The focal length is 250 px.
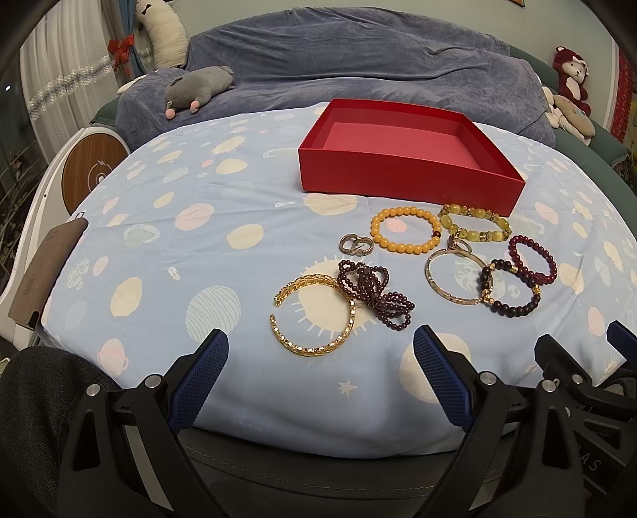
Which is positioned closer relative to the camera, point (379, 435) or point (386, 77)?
point (379, 435)

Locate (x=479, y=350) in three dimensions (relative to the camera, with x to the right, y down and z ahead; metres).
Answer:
(0.109, 0.062, 0.133)

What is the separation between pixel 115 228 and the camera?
251 millimetres

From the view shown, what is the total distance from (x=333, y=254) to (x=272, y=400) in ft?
0.390

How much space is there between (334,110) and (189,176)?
271 mm

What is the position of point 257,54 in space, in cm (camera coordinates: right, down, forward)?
(-35.4, -117.3, 101.3)

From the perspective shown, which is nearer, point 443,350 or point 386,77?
point 443,350

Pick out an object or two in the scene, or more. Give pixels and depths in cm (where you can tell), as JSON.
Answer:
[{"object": "grey plush toy", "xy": [199, 90], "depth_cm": 81.9}, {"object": "gold cuff", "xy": [315, 315], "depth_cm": 16.3}, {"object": "blue-grey blanket", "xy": [358, 60], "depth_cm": 96.3}, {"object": "empty red box", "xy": [406, 177], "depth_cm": 21.8}, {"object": "red plush monkey", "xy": [571, 78]}, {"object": "thin gold bangle", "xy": [458, 275]}]

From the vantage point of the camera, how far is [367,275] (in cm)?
17.5

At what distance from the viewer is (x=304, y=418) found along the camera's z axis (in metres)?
0.119

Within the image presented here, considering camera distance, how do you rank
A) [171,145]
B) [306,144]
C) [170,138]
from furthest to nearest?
[170,138], [171,145], [306,144]

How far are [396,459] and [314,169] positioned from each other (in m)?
0.248

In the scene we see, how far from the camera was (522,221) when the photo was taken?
0.213m

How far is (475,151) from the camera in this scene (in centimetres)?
29.4

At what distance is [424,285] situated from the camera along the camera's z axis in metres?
0.172

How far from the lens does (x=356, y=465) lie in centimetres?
10.5

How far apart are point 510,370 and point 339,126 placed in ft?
1.379

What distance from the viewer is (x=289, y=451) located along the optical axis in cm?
11.4
